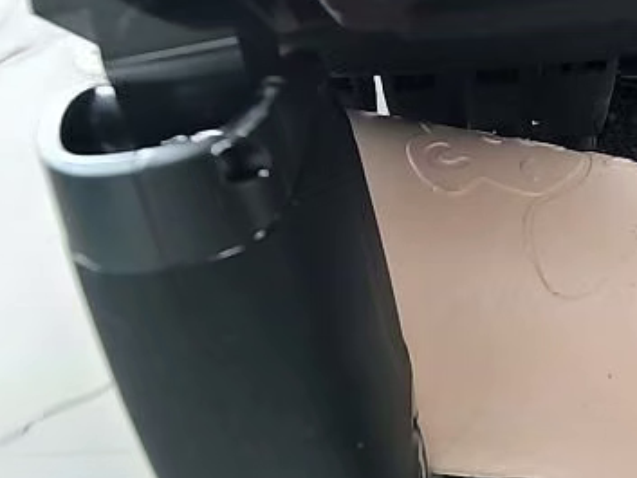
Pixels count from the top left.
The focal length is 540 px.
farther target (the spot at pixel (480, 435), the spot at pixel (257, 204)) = spot at pixel (480, 435)
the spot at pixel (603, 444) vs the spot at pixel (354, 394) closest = spot at pixel (354, 394)
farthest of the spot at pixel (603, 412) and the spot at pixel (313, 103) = spot at pixel (603, 412)
